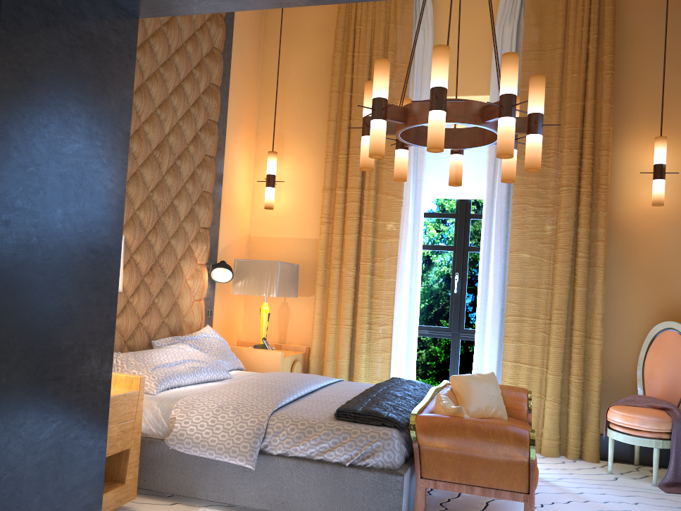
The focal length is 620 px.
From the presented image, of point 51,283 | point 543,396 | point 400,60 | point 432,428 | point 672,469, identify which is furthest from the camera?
point 400,60

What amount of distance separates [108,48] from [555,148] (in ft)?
13.1

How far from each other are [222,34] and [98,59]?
11.1ft

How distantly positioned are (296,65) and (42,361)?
475cm

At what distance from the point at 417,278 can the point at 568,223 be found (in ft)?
4.32

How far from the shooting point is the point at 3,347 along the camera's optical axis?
65.9 inches

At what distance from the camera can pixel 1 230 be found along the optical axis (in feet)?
5.44

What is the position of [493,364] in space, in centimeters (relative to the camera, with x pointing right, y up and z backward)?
(126, -90, -515)

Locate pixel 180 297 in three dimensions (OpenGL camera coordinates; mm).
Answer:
(-1217, -322, -4742)

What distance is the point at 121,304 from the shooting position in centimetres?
402

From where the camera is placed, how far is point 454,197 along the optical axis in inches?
225

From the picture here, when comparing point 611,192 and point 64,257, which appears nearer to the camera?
point 64,257

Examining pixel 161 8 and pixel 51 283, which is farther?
pixel 161 8

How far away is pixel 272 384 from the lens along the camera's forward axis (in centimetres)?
383

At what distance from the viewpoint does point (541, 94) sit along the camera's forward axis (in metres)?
3.49

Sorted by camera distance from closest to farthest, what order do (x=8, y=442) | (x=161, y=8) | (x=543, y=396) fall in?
(x=8, y=442)
(x=161, y=8)
(x=543, y=396)

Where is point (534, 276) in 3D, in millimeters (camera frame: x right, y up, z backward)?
(1597, -175, -5133)

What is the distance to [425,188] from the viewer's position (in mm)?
5528

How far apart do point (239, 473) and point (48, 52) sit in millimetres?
2272

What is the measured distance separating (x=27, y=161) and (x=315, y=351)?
159 inches

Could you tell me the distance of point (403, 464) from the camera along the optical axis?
3169 millimetres

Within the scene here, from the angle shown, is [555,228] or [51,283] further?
[555,228]

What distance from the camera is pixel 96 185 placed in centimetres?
201
